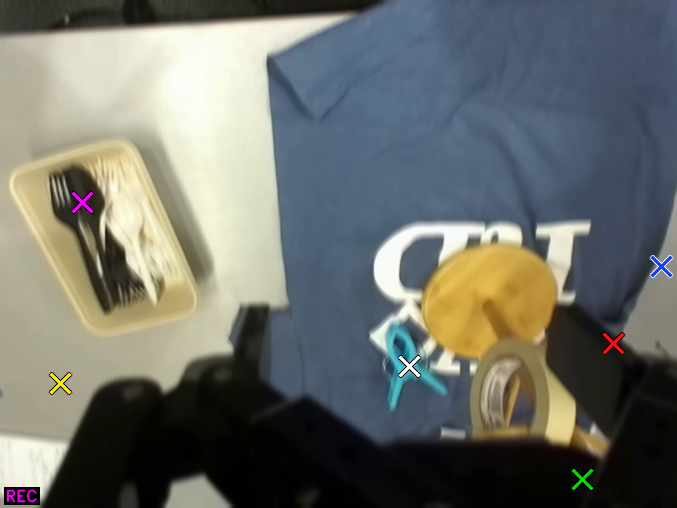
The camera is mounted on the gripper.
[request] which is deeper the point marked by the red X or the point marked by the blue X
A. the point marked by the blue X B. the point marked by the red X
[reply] A
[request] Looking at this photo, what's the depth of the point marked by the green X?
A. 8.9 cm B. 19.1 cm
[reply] A
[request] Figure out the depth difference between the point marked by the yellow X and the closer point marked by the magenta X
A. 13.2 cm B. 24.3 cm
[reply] A
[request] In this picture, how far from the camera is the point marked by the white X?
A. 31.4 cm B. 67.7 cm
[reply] B
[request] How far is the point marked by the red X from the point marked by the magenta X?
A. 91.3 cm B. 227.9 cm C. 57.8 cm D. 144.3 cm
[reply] C
